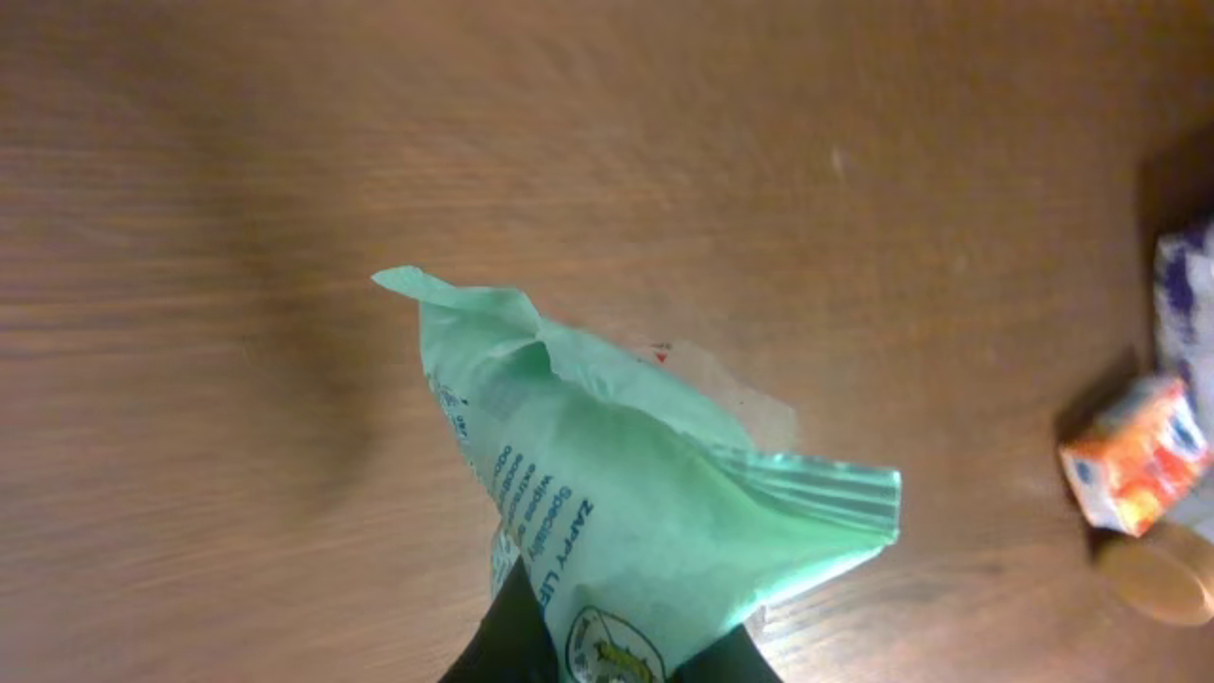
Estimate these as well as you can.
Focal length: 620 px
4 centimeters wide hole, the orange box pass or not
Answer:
no
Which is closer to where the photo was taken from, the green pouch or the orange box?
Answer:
the green pouch
